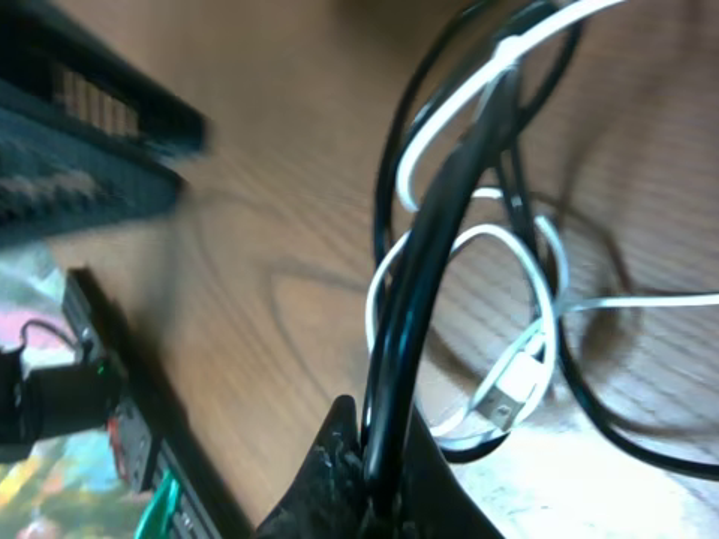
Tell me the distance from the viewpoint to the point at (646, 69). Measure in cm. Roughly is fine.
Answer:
Depth: 16 centimeters.
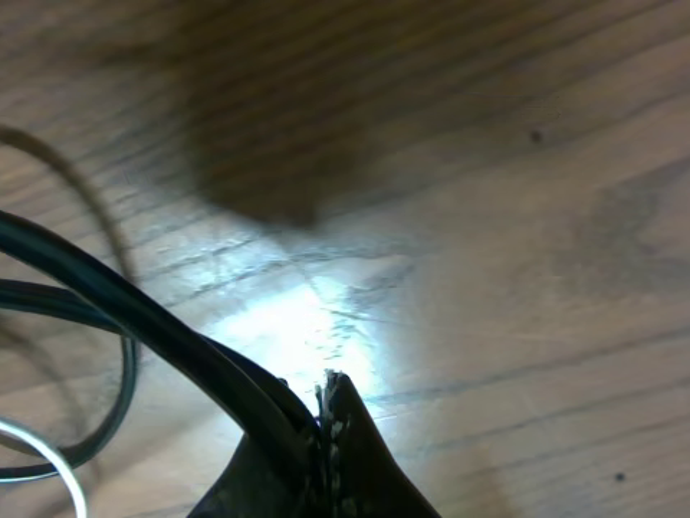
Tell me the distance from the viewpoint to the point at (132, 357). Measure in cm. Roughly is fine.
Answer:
Depth: 14 centimeters.
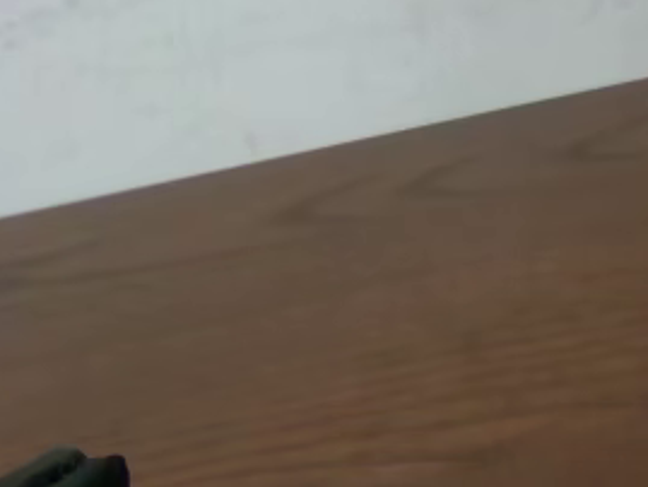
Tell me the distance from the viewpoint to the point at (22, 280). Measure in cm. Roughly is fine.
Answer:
Depth: 54 centimeters.
